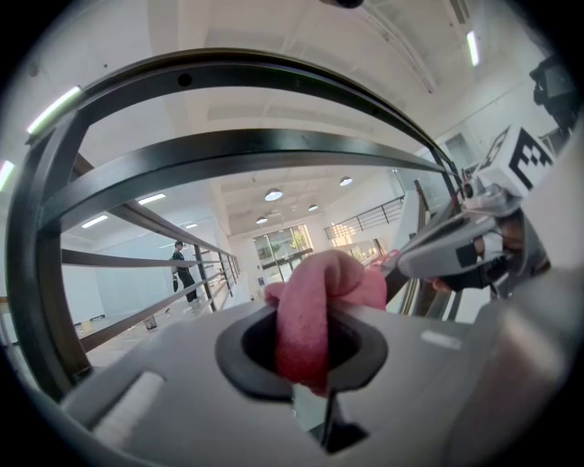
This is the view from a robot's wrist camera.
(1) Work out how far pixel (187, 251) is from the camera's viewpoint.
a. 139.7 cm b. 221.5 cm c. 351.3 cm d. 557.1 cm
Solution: c
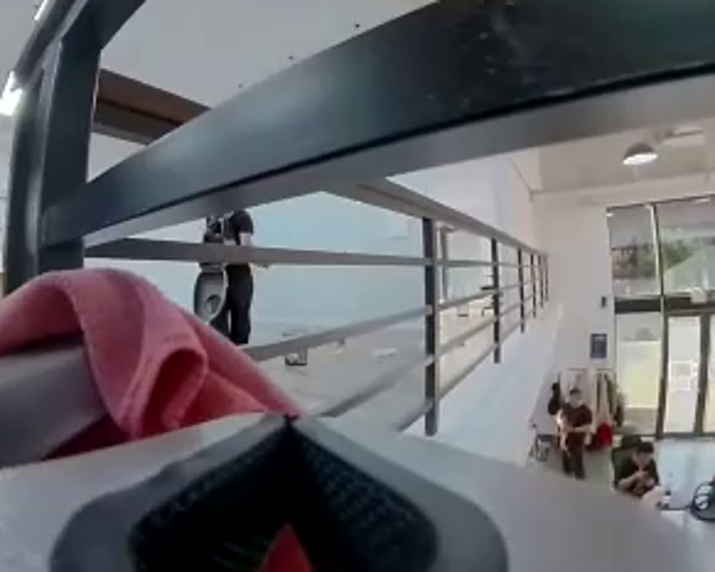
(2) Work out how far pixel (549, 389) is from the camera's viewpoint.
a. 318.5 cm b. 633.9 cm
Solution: b
